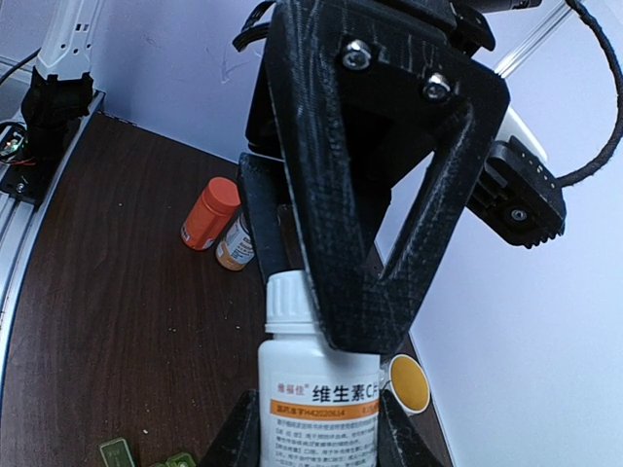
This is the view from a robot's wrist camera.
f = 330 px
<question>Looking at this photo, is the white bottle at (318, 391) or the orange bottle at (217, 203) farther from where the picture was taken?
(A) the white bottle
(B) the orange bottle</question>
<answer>(B)</answer>
